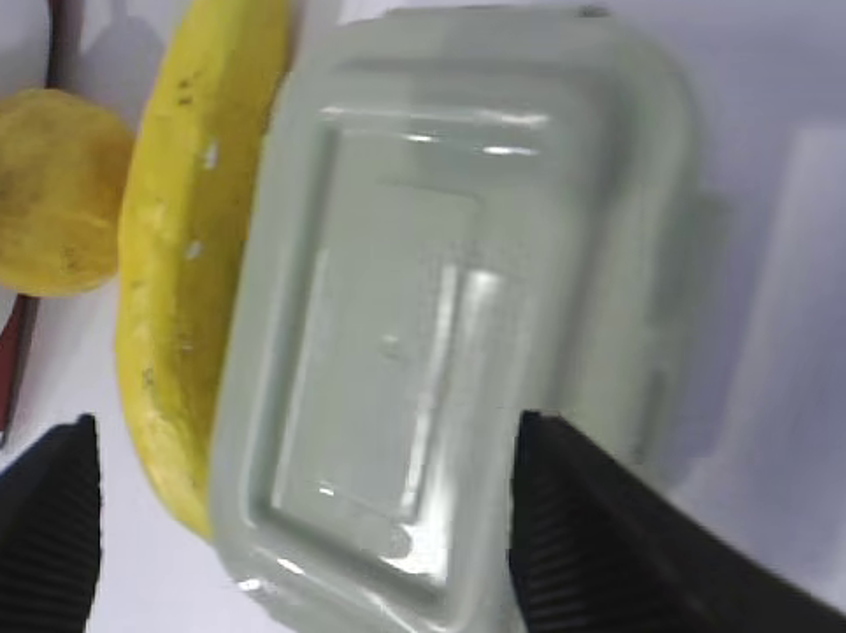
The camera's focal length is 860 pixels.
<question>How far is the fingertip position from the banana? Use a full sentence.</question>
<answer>The gap between the jaw tips and the banana is about 15.6 cm.</answer>
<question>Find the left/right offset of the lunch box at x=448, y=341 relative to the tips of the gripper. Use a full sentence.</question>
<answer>Seen from the wrist camera, the lunch box is offset from the fingertips by 3.1 cm to the right.</answer>
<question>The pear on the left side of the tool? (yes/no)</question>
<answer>Yes</answer>
